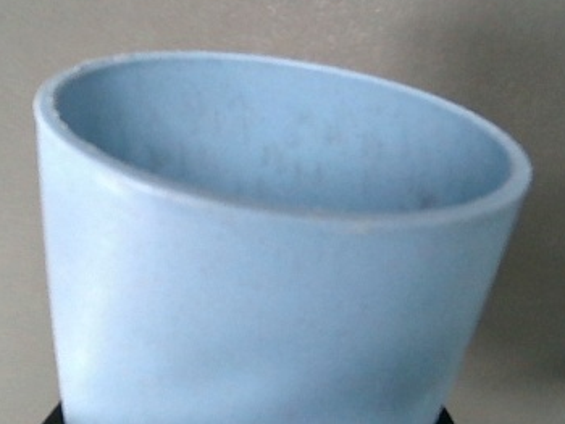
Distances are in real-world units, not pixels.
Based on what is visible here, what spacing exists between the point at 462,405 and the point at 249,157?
127 mm

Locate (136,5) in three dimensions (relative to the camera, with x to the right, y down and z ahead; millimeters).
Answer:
(-51, -72, 214)

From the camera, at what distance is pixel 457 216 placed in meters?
0.08

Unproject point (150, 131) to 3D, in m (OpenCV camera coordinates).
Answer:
(-0.025, -0.016, 0.120)

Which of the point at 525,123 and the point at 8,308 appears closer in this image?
the point at 525,123

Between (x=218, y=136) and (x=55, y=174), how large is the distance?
51 mm

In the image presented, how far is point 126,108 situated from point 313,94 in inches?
1.50

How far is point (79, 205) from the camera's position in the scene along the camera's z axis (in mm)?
79

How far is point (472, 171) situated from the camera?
0.11 m

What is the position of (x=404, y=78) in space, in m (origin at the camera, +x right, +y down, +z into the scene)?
(0.036, -0.039, 0.181)

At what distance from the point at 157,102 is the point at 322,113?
0.03 m

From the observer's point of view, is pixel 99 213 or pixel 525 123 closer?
pixel 99 213

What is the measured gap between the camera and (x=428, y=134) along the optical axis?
0.12m

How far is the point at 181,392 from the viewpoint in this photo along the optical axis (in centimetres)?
8.5

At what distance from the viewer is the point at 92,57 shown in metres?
0.23

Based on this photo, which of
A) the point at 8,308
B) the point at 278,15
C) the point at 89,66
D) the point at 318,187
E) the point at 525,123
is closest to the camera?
the point at 89,66

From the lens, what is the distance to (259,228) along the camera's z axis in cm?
7.1

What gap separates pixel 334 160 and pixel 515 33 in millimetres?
69

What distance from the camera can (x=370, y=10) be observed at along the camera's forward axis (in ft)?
0.58

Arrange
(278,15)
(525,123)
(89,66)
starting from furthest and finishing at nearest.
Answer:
(278,15) > (525,123) > (89,66)

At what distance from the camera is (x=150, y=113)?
4.69 inches

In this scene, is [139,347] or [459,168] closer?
[139,347]

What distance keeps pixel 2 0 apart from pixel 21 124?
0.161 ft
